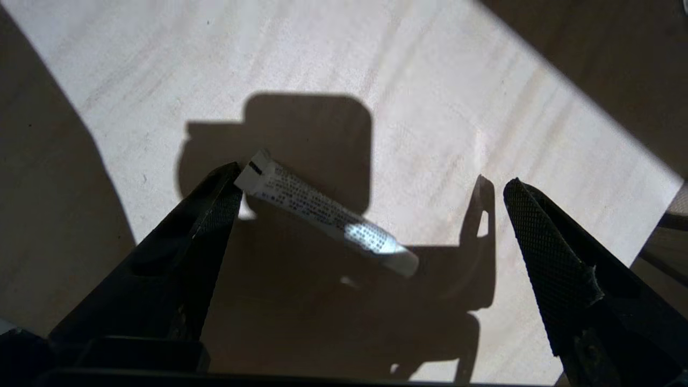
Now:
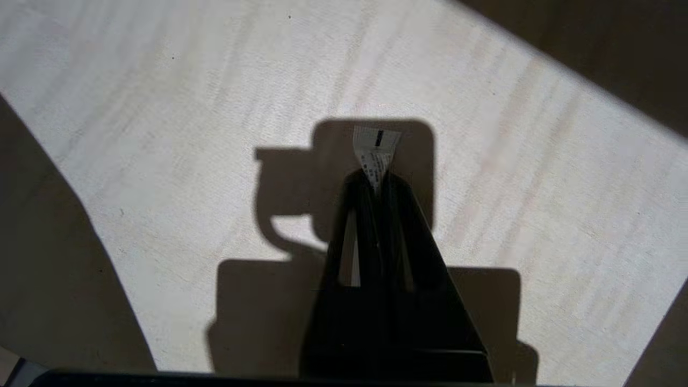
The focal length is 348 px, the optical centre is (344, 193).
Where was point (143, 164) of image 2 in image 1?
[169, 130]
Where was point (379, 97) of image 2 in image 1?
[406, 86]
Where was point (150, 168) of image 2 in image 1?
[175, 135]
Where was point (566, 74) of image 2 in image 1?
[563, 83]
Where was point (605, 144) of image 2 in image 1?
[587, 147]
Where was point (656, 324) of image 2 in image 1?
hidden
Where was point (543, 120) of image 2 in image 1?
[541, 120]
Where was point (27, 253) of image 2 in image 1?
[27, 216]
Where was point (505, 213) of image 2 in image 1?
hidden
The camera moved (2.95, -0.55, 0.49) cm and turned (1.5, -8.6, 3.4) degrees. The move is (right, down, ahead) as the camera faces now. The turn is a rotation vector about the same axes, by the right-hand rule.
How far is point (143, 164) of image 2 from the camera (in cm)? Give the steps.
Same point in image 1: (169, 130)
Lens distortion: small
Corrected for the turn = (169, 130) rotated by (-1.5, 8.6, -3.4) degrees = (228, 151)
Parallax in x = 228 − 143 = 85 px
Pixels from centre = 228 − 344 = -116 px
Depth = (focal length × move right − pixels from centre × move ahead) / parallax = (348 × 2.95 − (-116) × 0.49) / 85 = (1026.6 − (-56.84)) / 85 = 1083.44 / 85 = 12.7 cm
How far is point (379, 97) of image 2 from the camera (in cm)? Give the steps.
Same point in image 1: (406, 86)
Lens distortion: small
Corrected for the turn = (406, 86) rotated by (-1.5, 8.6, -3.4) degrees = (455, 87)
Parallax in x = 455 − 379 = 76 px
Pixels from centre = 455 − 344 = 111 px
Depth = (focal length × move right − pixels from centre × move ahead) / parallax = (348 × 2.95 − 111 × 0.49) / 76 = (1026.6 − 54.39) / 76 = 972.21 / 76 = 12.8 cm
